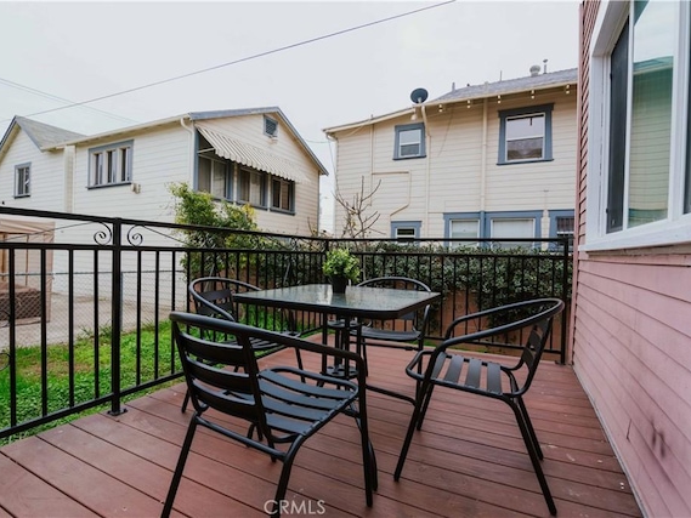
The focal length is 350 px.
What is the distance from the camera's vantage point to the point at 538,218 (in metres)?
7.56

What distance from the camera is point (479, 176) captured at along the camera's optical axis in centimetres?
801

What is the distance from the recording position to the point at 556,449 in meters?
1.70

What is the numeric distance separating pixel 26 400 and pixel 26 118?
11308 millimetres

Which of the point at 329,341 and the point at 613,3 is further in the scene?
the point at 329,341

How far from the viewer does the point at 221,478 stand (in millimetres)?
1401

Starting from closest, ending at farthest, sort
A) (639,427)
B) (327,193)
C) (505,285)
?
(639,427) → (505,285) → (327,193)

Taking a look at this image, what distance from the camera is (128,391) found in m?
2.01

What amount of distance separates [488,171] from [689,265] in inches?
294

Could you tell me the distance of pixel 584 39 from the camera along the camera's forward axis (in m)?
2.99

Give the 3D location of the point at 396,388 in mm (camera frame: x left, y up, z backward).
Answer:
(-345, -883, -2418)

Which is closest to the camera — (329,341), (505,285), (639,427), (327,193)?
(639,427)

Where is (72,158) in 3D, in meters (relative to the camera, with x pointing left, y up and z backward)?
(7.08, 2.61, -9.02)

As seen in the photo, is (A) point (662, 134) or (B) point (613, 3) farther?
(B) point (613, 3)

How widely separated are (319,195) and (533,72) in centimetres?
682

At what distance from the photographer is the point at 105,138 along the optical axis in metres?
8.29

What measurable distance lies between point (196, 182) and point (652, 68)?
7.60 m

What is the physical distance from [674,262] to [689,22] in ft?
2.57

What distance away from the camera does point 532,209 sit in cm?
756

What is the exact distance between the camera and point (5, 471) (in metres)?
1.39

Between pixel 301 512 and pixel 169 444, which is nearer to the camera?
pixel 301 512

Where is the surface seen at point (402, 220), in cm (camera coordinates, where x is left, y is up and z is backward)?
(-139, 96, -868)

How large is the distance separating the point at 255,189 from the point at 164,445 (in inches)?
325
